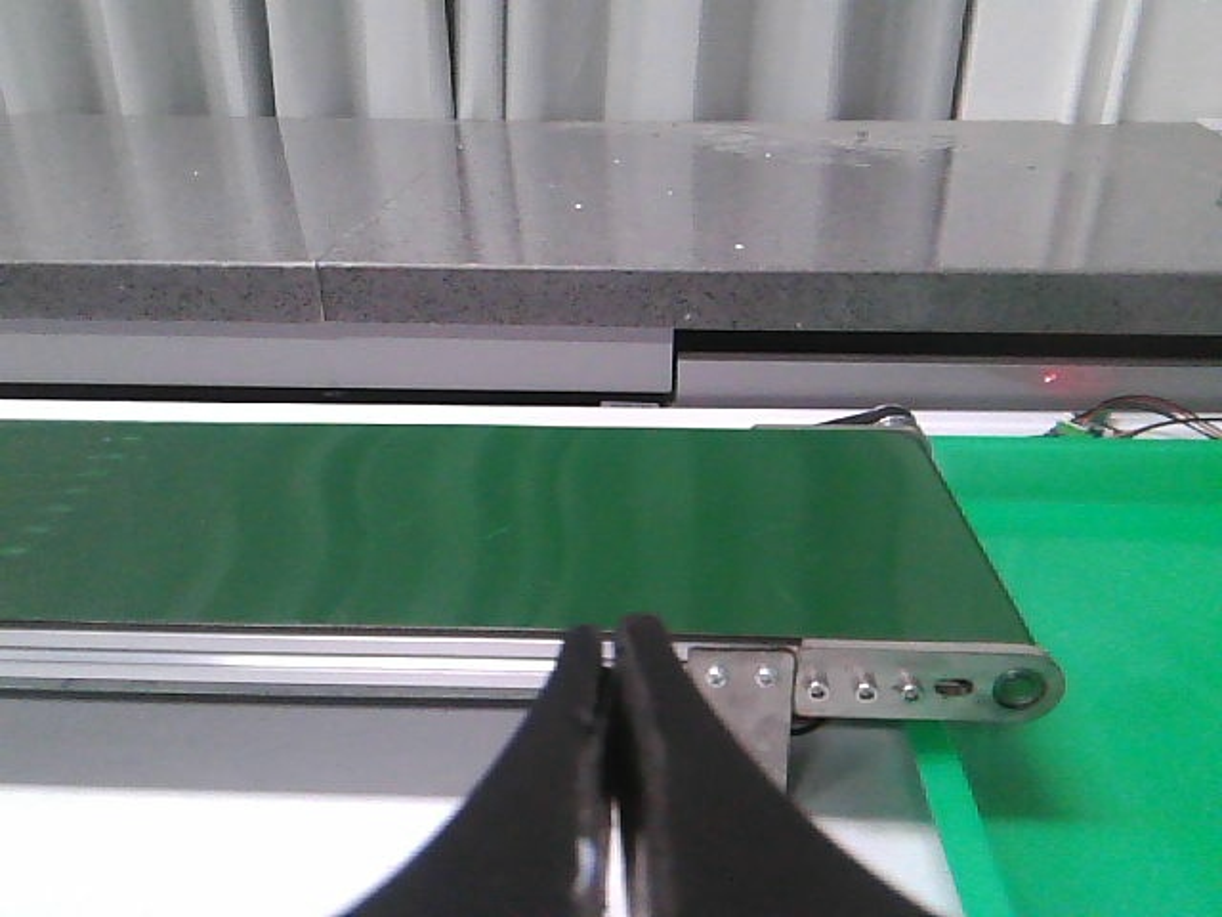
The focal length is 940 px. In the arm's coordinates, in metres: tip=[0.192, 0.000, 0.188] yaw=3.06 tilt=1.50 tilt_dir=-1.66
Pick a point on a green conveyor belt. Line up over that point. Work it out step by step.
Green conveyor belt: at (478, 516)
Going straight down, the gripper lands: below the picture
Gap right in the picture ≈ -0.052 m
Gap up in the picture ≈ 0.230 m
Picture right, in the arm's axes = (cos(yaw), sin(yaw)) = (cos(3.06), sin(3.06)) = (-0.997, 0.082)
Picture up, in the arm's axes = (-sin(yaw), cos(yaw)) = (-0.082, -0.997)
Move = gap right × picture right + gap up × picture up = -0.052 × (-0.997, 0.082) + 0.230 × (-0.082, -0.997) = (0.033, -0.234) m
New position = tip + move = (0.192, 0.000) + (0.033, -0.234) = (0.225, -0.234) m
Distance to move = √(0.033² + (-0.234)²) = 0.236 m
Lined up before moving (within 0.02 m)? 0.236 ≥ 0.02, so no
